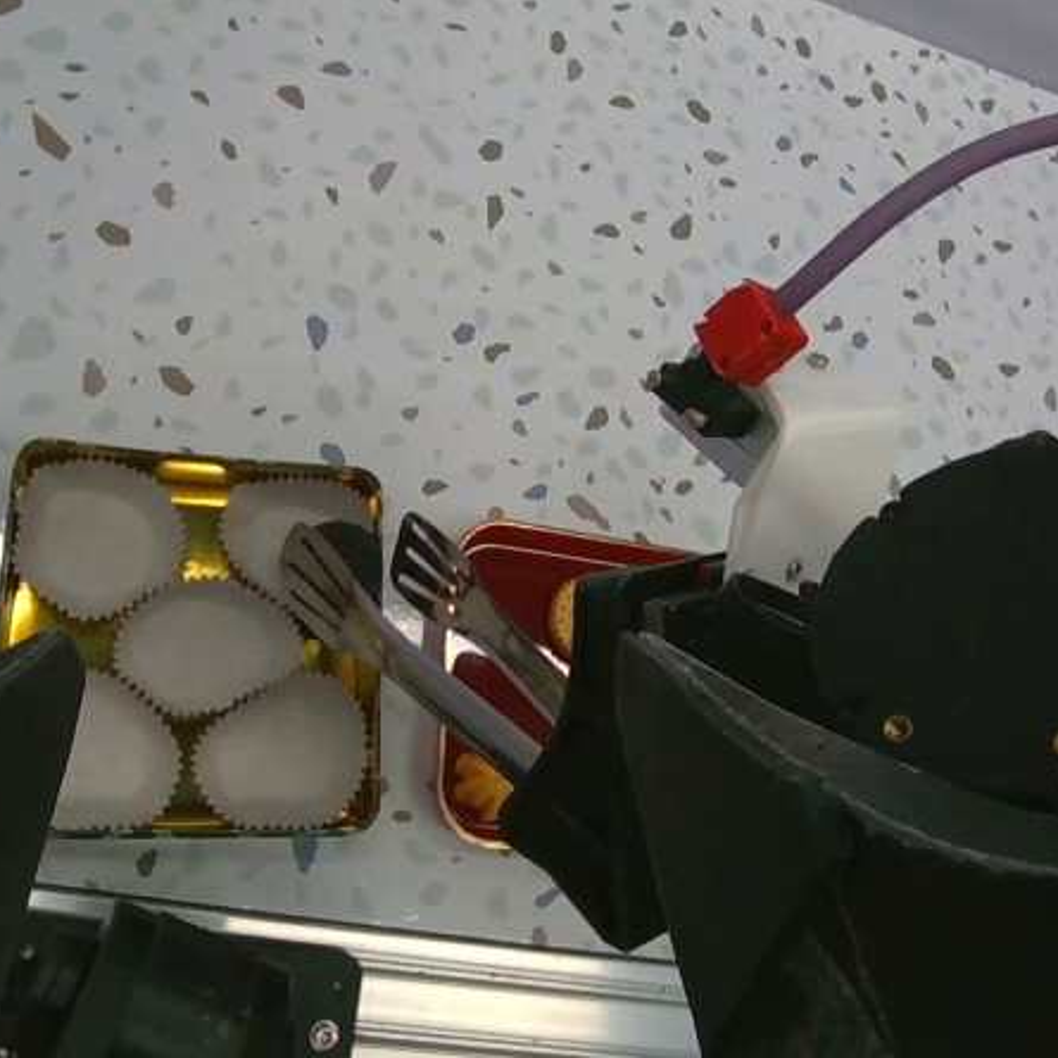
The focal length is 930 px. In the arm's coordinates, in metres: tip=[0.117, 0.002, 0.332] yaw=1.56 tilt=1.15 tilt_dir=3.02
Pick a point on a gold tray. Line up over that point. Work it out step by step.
Gold tray: at (198, 481)
Going straight down, the gripper lands at: (204, 732)
Gap right in the picture ≈ -0.010 m
Gap up in the picture ≈ 0.118 m
Picture right, in the arm's axes = (cos(yaw), sin(yaw)) = (cos(1.56), sin(1.56)) = (0.011, 1.000)
Picture up, in the arm's axes = (-sin(yaw), cos(yaw)) = (-1.000, 0.011)
Move = gap right × picture right + gap up × picture up = -0.010 × (0.011, 1.000) + 0.118 × (-1.000, 0.011) = (-0.118, -0.009) m
New position = tip + move = (0.117, 0.002) + (-0.118, -0.009) = (-0.001, -0.007) m
Length of the move = √((-0.118)² + (-0.009)²) = 0.118 m
Lined up already (within 0.02 m)? 0.118 ≥ 0.02, so no
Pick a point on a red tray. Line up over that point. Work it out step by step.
Red tray: at (519, 559)
Going straight down, the gripper lands at: (204, 732)
Gap right in the picture ≈ 0.168 m
Gap up in the picture ≈ 0.096 m
Picture right, in the arm's axes = (cos(yaw), sin(yaw)) = (cos(1.56), sin(1.56)) = (0.011, 1.000)
Picture up, in the arm's axes = (-sin(yaw), cos(yaw)) = (-1.000, 0.011)
Move = gap right × picture right + gap up × picture up = 0.168 × (0.011, 1.000) + 0.096 × (-1.000, 0.011) = (-0.094, 0.169) m
New position = tip + move = (0.117, 0.002) + (-0.094, 0.169) = (0.023, 0.171) m
Length of the move = √((-0.094)² + 0.169²) = 0.193 m
Lined up already (within 0.02 m)? 0.193 ≥ 0.02, so no
